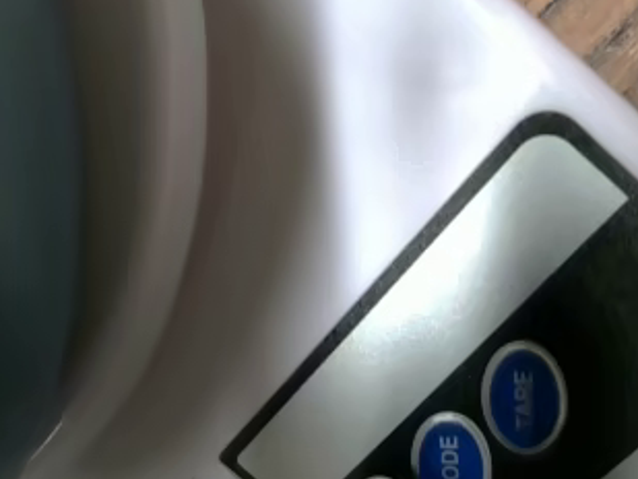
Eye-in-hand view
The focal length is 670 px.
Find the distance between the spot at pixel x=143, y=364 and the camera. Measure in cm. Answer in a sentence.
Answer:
The spot at pixel x=143, y=364 sits 10.3 cm from the camera.
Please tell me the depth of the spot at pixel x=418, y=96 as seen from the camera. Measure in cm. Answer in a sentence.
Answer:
The spot at pixel x=418, y=96 sits 8.3 cm from the camera.
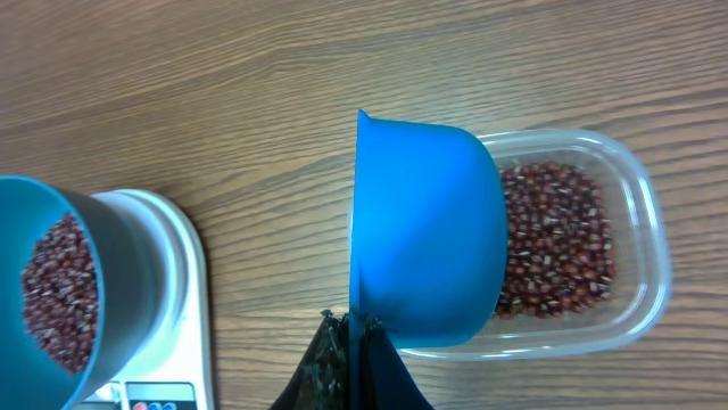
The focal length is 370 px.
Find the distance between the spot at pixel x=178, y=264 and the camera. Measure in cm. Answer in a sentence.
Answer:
The spot at pixel x=178, y=264 sits 28.6 cm from the camera.
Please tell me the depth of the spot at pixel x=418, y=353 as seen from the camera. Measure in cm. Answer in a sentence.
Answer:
The spot at pixel x=418, y=353 sits 26.2 cm from the camera.
